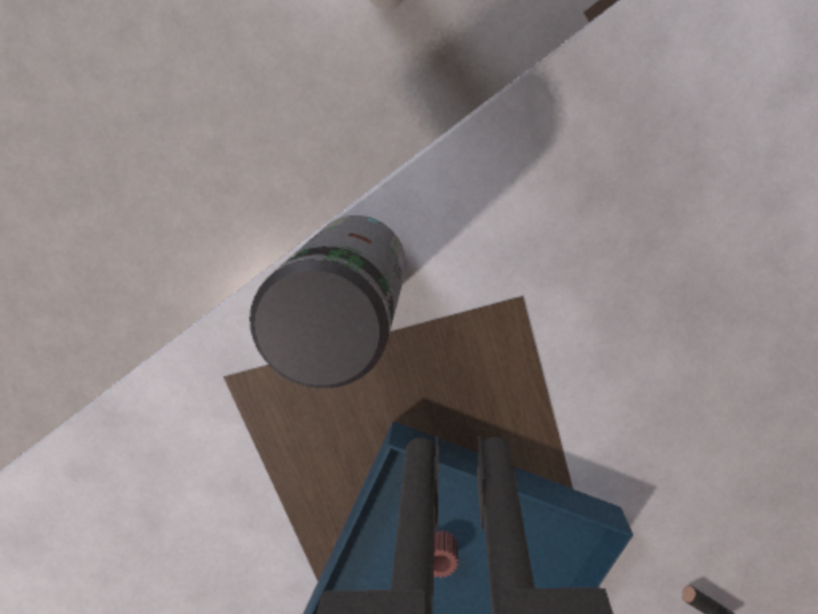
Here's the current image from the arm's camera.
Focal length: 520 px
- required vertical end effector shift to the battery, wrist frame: down 32 cm
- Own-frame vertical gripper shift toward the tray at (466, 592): down
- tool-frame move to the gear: left 0 cm, then down 25 cm, then forward 20 cm
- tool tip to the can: 12 cm
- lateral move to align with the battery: right 22 cm
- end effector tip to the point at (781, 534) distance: 44 cm
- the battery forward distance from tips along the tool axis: 20 cm
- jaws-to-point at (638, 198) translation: right 13 cm, then up 2 cm, then forward 23 cm
